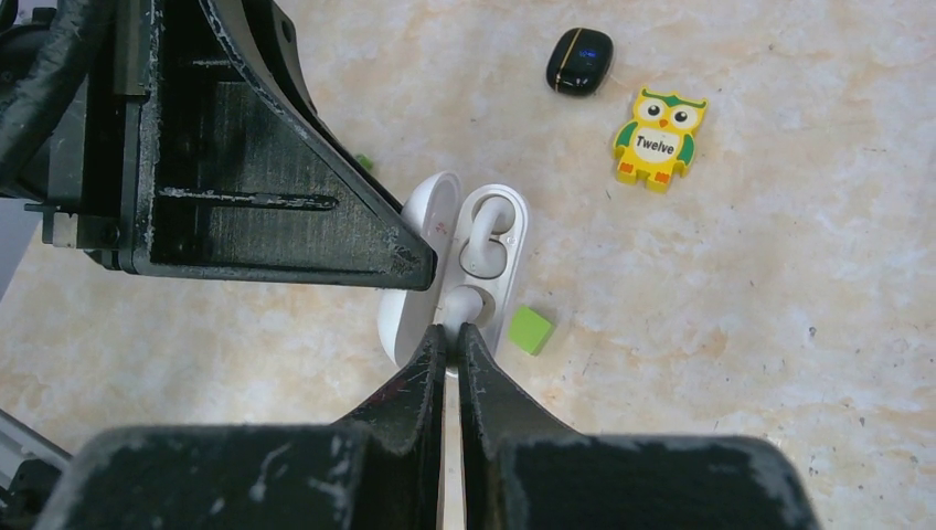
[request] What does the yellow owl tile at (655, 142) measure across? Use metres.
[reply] 0.052
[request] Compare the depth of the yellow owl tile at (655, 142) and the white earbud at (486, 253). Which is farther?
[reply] yellow owl tile
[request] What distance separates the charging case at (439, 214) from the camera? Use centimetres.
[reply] 15.1
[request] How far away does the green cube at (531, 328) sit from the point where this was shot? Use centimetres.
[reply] 32.2
